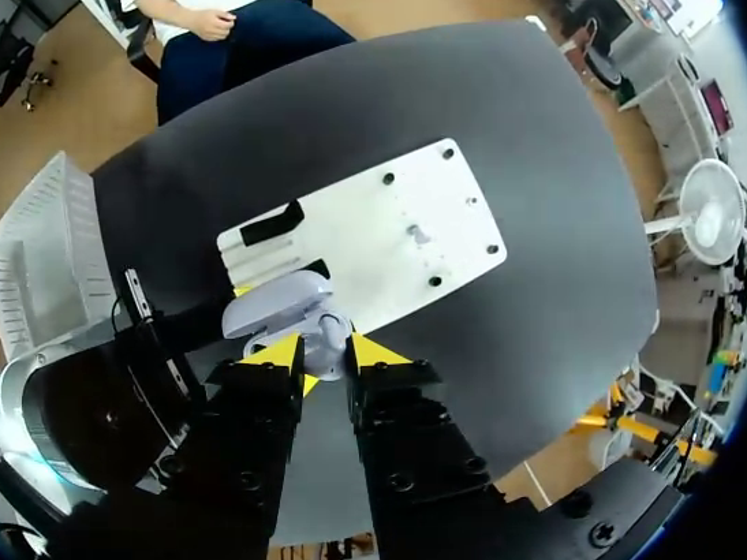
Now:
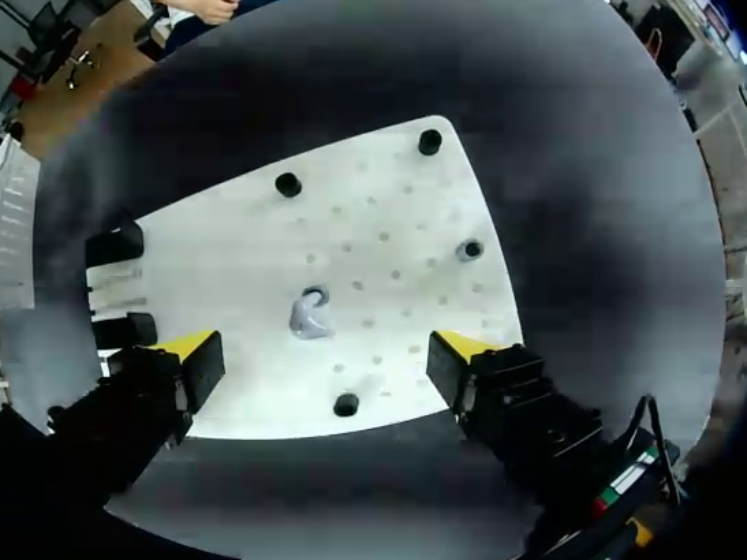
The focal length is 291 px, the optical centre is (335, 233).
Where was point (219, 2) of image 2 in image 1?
[216, 20]
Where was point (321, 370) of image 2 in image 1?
[420, 267]
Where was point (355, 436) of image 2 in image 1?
[440, 303]
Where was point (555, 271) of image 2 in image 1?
[512, 207]
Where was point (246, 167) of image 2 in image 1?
[355, 169]
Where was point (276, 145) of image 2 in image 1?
[370, 156]
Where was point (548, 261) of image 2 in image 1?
[508, 203]
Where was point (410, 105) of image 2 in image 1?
[432, 130]
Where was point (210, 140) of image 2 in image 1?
[322, 152]
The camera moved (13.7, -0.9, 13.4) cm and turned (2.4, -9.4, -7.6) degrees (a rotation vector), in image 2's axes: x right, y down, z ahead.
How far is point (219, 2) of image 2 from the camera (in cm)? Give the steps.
Match in image 1: (216, 20)
Lens distortion: too large to triangulate
Depth by eye ≈ 48.1 cm
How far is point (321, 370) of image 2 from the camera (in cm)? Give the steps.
Match in image 1: (420, 267)
Lens distortion: too large to triangulate
Depth by eye ≈ 13.9 cm
